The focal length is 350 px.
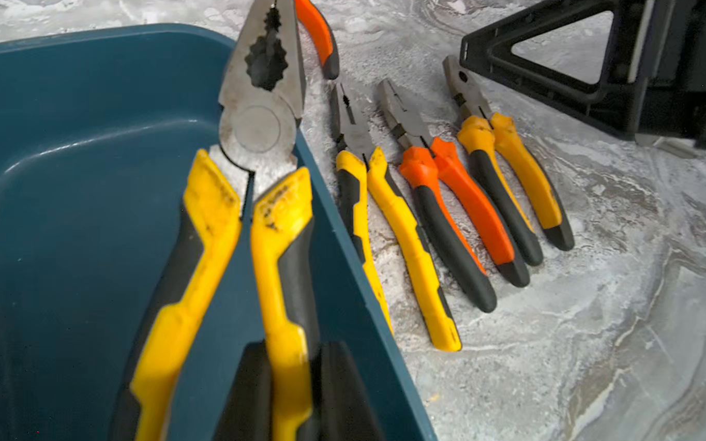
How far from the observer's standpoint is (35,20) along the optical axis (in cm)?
17.9

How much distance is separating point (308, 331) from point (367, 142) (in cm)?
17.6

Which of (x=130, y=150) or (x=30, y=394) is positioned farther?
(x=130, y=150)

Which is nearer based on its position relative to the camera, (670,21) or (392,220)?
(670,21)

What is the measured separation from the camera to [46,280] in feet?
0.489

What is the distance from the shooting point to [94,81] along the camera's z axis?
150 mm

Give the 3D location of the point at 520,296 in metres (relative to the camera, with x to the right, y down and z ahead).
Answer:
(0.110, 0.045, 0.266)

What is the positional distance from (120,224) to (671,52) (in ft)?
0.857

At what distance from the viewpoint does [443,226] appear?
9.33 inches

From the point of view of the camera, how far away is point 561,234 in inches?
11.01

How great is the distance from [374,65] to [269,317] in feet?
0.825

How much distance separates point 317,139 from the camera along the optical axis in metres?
0.239

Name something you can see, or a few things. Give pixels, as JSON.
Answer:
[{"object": "yellow pliers", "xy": [258, 129]}]

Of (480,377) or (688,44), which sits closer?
(688,44)

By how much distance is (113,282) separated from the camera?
0.530ft

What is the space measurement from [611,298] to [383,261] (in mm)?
182

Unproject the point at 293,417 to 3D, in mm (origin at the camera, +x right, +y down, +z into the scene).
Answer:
(-12, 35, 72)

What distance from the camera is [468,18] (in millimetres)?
348
